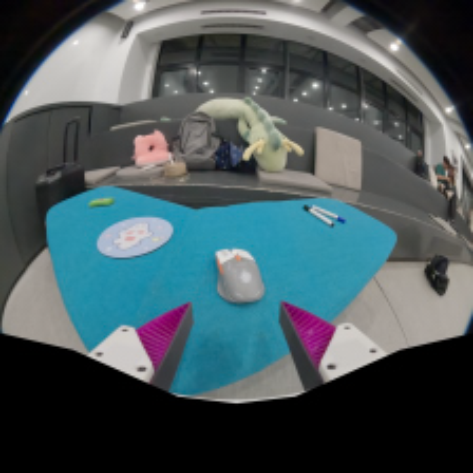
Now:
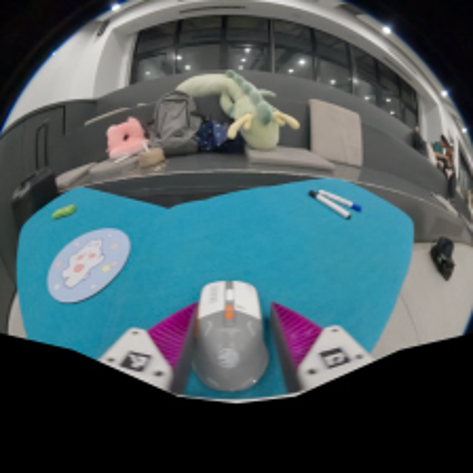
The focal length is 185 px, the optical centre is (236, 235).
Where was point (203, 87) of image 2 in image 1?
[223, 111]
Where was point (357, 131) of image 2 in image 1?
[358, 157]
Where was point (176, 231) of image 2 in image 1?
[206, 223]
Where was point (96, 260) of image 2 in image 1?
[145, 234]
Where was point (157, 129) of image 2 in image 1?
[181, 145]
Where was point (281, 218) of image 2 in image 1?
[280, 221]
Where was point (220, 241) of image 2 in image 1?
[237, 230]
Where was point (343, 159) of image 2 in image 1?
[343, 183]
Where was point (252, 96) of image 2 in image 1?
[265, 123]
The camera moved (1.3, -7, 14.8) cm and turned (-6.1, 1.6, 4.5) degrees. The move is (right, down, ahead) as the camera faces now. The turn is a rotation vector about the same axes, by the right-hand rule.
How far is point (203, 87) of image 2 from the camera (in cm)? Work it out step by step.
Match in image 1: (223, 111)
Lens distortion: too large to triangulate
Estimated depth ≈ 93.1 cm
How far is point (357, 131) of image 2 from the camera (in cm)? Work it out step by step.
Match in image 1: (358, 157)
Lens distortion: too large to triangulate
Estimated depth ≈ 102.1 cm
